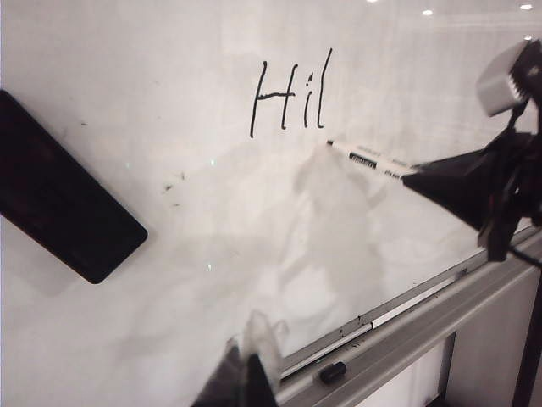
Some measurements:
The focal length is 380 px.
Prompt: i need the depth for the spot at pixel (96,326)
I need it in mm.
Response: 287 mm

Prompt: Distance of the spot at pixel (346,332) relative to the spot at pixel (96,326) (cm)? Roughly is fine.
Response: 32 cm

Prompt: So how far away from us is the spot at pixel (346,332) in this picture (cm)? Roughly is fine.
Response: 51 cm

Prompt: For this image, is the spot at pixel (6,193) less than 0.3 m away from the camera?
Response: yes

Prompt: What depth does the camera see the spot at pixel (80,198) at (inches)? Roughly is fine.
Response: 9 in

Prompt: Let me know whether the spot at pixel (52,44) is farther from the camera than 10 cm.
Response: yes

